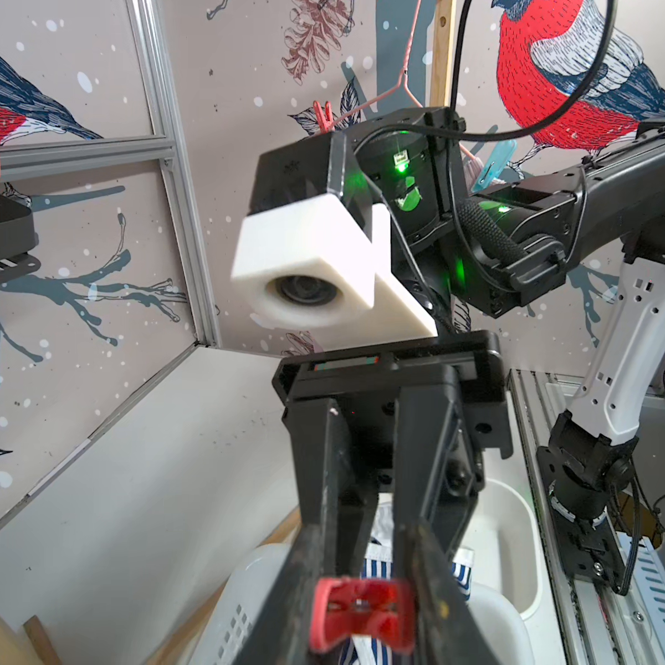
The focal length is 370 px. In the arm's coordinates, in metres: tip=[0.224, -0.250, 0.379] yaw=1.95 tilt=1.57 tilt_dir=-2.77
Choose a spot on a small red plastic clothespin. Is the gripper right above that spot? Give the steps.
Small red plastic clothespin: at (368, 605)
Going straight down, the gripper lands: below the image
Offset right in the image ≈ 0.003 m
Offset up in the image ≈ -0.017 m, ignoring height (the point only appears above the landing spot because of the viewpoint)
Image right, in the arm's axes = (cos(yaw), sin(yaw)) = (cos(1.95), sin(1.95)) = (-0.370, 0.929)
Image up, in the arm's axes = (-sin(yaw), cos(yaw)) = (-0.929, -0.370)
Move = offset right × image right + offset up × image up = 0.003 × (-0.370, 0.929) + (-0.017) × (-0.929, -0.370) = (0.015, 0.009) m
New position = tip + move = (0.224, -0.250) + (0.015, 0.009) = (0.239, -0.241) m
Length of the move = √(0.015² + 0.009²) = 0.017 m
Lined up (within 0.02 m)? 0.017 < 0.02, so yes
